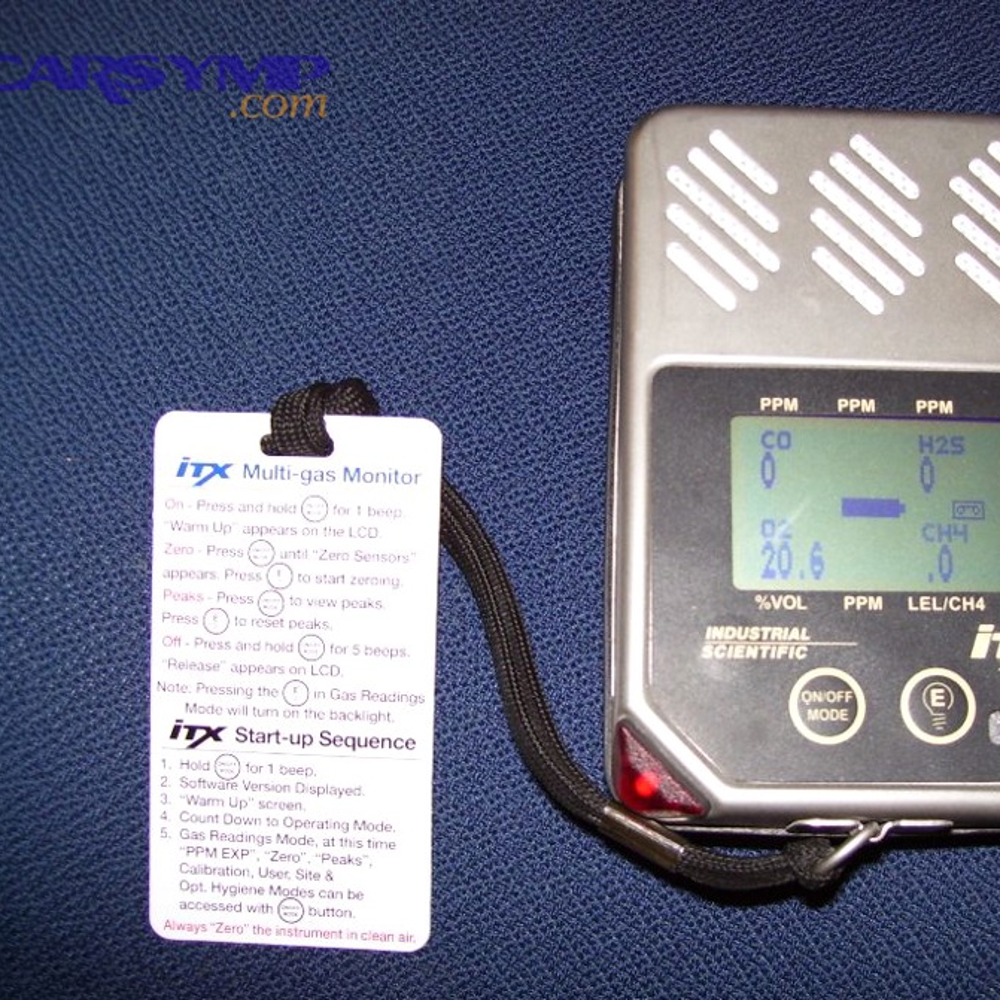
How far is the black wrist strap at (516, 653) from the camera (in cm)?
24.7
